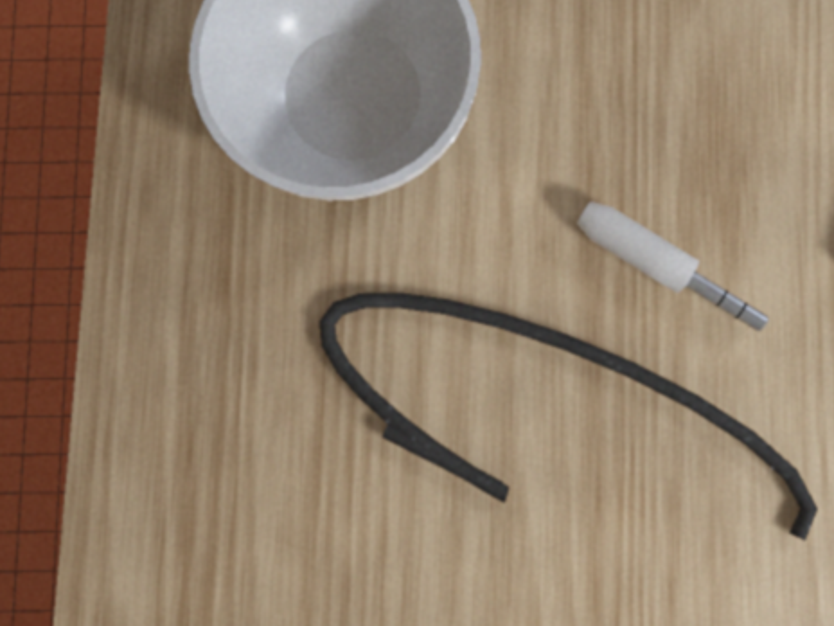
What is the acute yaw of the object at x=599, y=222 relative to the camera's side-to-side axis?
approx. 33°
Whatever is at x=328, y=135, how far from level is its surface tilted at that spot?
approx. 0°
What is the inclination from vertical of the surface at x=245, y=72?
approx. 36°
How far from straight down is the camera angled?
approx. 9°
